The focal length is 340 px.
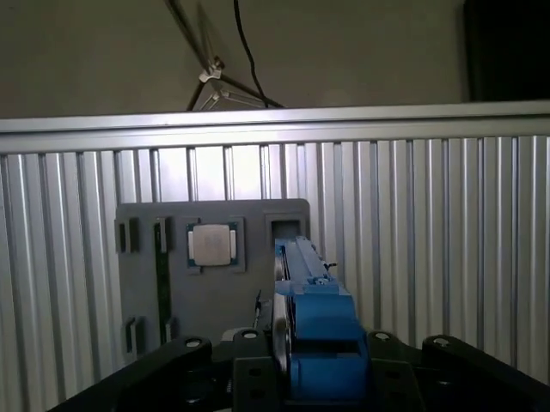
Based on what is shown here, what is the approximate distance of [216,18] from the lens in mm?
1128

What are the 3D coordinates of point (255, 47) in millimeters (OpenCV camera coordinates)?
(-64, -551, 1143)

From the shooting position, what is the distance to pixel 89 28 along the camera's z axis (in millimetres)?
1146

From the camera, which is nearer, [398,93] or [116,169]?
[116,169]

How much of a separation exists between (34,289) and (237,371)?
1.230 ft

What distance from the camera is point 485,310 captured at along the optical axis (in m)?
0.380

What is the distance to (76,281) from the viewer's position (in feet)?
1.203

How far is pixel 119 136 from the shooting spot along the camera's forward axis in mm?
365

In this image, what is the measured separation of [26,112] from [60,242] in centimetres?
106.8

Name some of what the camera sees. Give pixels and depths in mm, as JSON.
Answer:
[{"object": "disk", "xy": [313, 318], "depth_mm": 112}, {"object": "fixture", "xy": [146, 300], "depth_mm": 360}]

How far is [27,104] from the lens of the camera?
115.2 centimetres

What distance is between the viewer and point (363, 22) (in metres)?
1.163

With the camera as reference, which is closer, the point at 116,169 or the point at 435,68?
the point at 116,169

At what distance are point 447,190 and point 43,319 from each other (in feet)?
1.533

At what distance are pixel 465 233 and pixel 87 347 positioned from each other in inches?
17.21

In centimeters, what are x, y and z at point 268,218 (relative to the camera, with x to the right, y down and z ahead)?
(-0.6, 0.8, 35.6)

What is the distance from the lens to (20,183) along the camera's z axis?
0.363m
